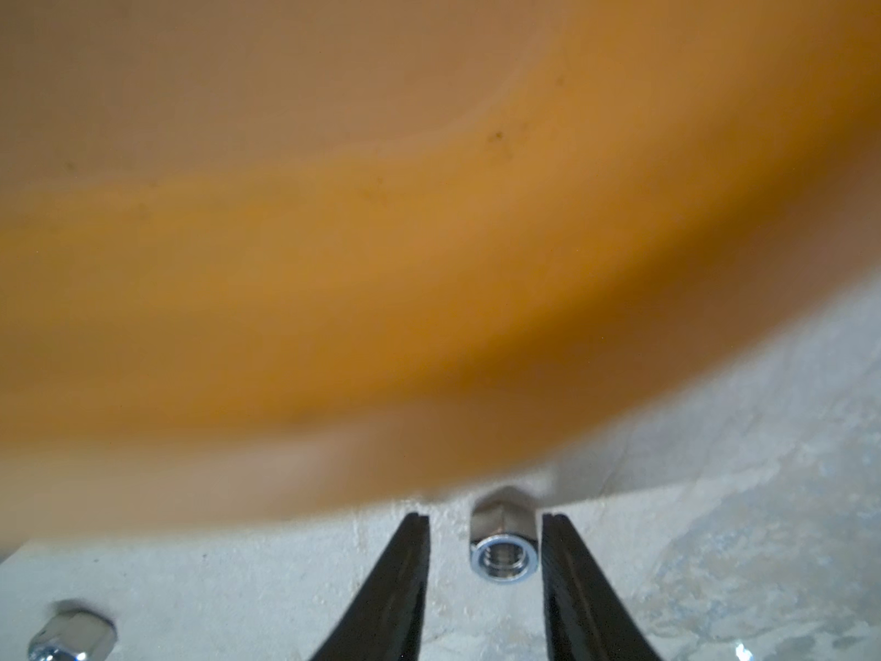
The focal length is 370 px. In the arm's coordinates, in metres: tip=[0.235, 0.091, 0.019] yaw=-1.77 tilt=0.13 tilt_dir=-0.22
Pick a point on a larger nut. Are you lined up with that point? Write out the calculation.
Larger nut: pixel (505, 558)
Spot straight below the gripper: (488, 520)
Gap right in the picture ≈ 0.004 m
Gap up in the picture ≈ -0.011 m
Picture right, in the arm's axes = (cos(yaw), sin(yaw)) = (cos(-1.77), sin(-1.77)) = (-0.198, -0.980)
Picture up, in the arm's axes = (-sin(yaw), cos(yaw)) = (0.980, -0.198)
Move = gap right * picture right + gap up * picture up = 0.004 * (-0.198, -0.980) + (-0.011) * (0.980, -0.198) = (-0.012, -0.002) m
New position = tip + move = (0.235, 0.091) + (-0.012, -0.002) = (0.223, 0.089) m
Distance to move = sqrt((-0.012)^2 + (-0.002)^2) = 0.012 m
Lined up (within 0.02 m)? 0.012 < 0.02, so yes
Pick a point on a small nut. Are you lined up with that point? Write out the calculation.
Small nut: pixel (79, 637)
Spot straight below the gripper: (488, 520)
Gap right in the picture ≈ -0.134 m
Gap up in the picture ≈ -0.052 m
Picture right, in the arm's axes = (cos(yaw), sin(yaw)) = (cos(-1.77), sin(-1.77)) = (-0.198, -0.980)
Picture up, in the arm's axes = (-sin(yaw), cos(yaw)) = (0.980, -0.198)
Move = gap right * picture right + gap up * picture up = -0.134 * (-0.198, -0.980) + (-0.052) * (0.980, -0.198) = (-0.024, 0.142) m
New position = tip + move = (0.235, 0.091) + (-0.024, 0.142) = (0.211, 0.233) m
Distance to move = sqrt((-0.024)^2 + 0.142^2) = 0.144 m
Lined up (within 0.02 m)? 0.144 >= 0.02, so no
